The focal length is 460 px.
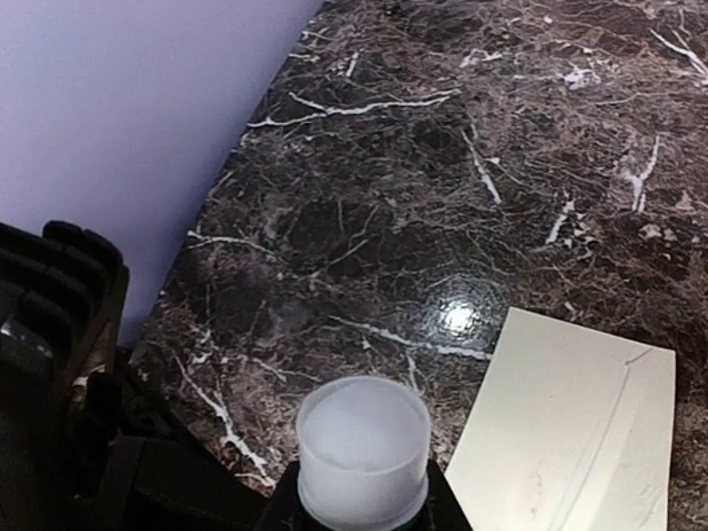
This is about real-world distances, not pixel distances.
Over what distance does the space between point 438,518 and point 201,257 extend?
50.2cm

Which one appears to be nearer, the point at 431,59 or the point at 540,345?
the point at 540,345

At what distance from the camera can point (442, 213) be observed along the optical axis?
0.380 m

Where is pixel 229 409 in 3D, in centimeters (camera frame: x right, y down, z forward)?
(-12.2, 14.3, 42.7)

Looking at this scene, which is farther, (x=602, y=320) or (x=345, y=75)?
(x=345, y=75)

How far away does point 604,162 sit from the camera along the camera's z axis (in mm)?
317

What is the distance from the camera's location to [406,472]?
0.066 meters

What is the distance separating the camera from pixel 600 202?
31.0 cm

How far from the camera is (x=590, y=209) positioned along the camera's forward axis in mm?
312

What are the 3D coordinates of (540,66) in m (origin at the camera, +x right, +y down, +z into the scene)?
(0.173, -0.184, 0.375)

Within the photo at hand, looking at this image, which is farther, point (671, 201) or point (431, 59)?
point (431, 59)

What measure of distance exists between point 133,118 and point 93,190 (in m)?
0.101

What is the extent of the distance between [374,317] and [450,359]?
77 mm

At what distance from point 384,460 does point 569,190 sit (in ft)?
1.049

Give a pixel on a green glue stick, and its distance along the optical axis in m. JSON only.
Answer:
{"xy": [362, 460], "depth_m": 0.065}

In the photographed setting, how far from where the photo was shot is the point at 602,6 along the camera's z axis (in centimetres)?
35.7

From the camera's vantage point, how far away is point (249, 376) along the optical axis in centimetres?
42.7

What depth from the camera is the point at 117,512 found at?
92 millimetres
